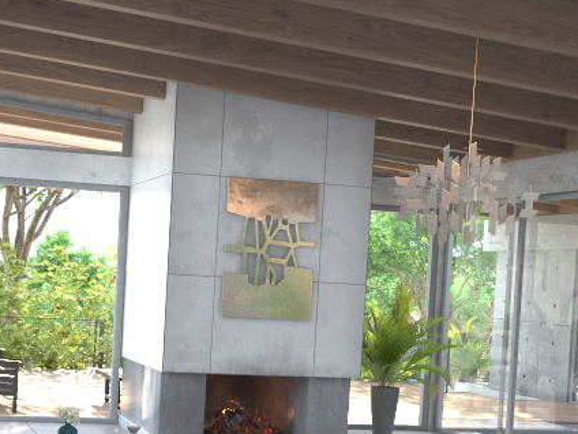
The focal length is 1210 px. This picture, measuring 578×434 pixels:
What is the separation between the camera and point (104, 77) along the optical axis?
1189 centimetres

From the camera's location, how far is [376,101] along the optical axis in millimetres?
11617

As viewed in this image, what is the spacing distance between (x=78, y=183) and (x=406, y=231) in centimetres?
400

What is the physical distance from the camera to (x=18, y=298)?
13175mm

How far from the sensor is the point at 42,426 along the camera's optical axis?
41.9 ft

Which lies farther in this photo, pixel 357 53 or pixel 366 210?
pixel 366 210

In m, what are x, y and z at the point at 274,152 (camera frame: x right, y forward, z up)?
(-0.15, 11.92, 0.62)

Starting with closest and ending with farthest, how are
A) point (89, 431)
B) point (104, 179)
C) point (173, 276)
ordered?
point (173, 276)
point (89, 431)
point (104, 179)

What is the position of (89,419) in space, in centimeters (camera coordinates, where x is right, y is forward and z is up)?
(-224, 1333, -227)

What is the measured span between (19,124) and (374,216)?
14.1ft

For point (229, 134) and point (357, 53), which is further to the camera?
point (229, 134)

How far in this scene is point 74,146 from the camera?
44.1ft

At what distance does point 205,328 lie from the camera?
458 inches

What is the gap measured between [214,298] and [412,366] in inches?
118

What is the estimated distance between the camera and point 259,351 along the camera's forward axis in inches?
465

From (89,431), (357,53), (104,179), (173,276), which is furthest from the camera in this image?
(104,179)

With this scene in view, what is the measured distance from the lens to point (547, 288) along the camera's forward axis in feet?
41.5

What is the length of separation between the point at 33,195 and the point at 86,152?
0.77 meters

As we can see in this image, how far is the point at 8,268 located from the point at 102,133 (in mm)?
1839

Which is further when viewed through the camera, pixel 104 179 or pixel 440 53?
pixel 104 179

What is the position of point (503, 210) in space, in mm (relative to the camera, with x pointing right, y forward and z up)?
(1126, 6505, 26)

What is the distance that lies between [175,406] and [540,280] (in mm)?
4052

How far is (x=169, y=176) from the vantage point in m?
11.7
